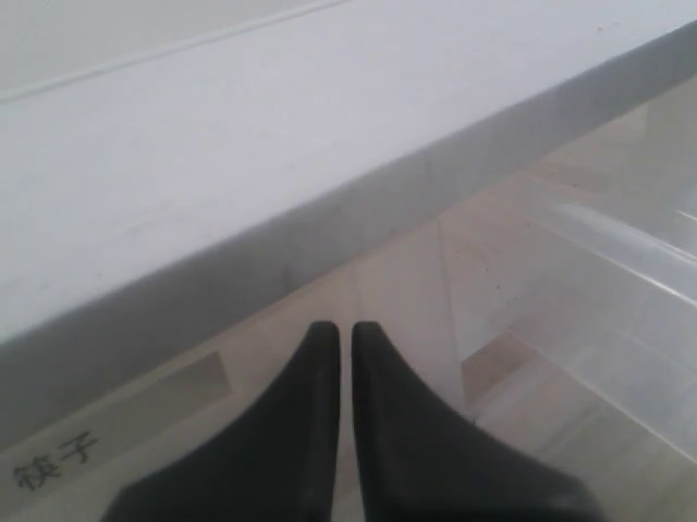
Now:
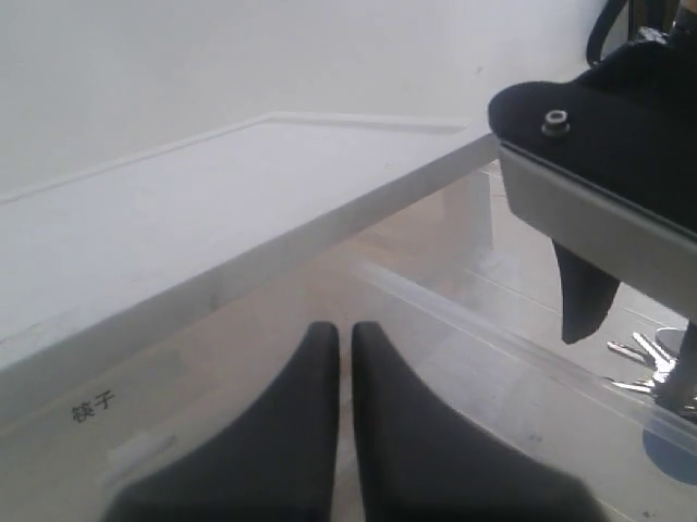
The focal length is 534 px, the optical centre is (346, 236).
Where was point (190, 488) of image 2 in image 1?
on the gripper
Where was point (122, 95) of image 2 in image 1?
out of view
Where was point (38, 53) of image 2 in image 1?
out of view
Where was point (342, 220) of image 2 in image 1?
[531, 110]
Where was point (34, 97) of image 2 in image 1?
out of view
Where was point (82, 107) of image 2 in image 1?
out of view
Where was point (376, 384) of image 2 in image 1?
on the gripper
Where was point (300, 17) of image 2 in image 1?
out of view
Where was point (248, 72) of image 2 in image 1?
out of view
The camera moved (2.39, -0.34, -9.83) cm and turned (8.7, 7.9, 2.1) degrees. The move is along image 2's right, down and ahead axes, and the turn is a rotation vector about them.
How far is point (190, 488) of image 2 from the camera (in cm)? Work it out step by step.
Match in image 1: it moves with the camera, so can't triangulate
Depth ≈ 5.7 cm
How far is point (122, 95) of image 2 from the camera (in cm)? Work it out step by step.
Match in image 1: out of view, so can't triangulate
Depth ≈ 51.2 cm
